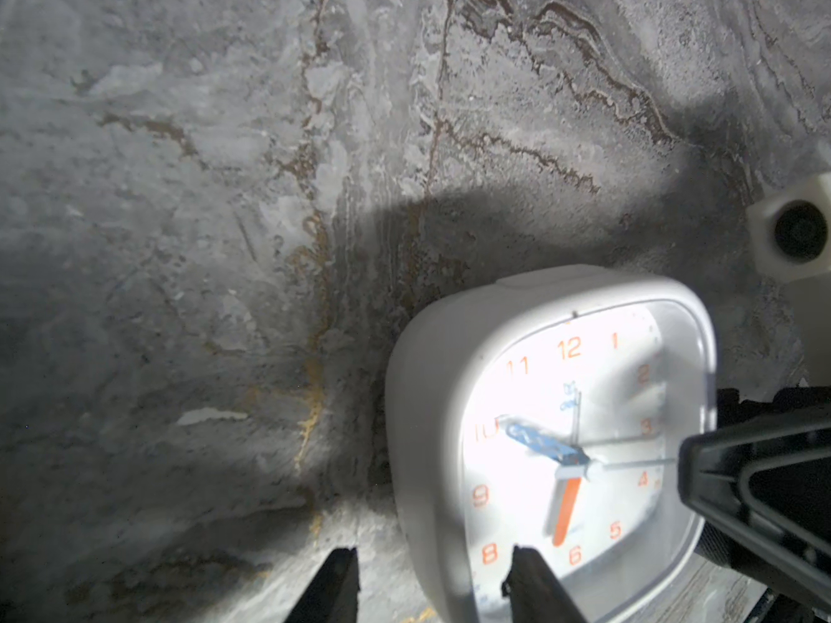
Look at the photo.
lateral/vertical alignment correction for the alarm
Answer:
Right by 1.5in / up by 0.7in.
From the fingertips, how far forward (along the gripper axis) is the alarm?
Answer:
~2.2in.
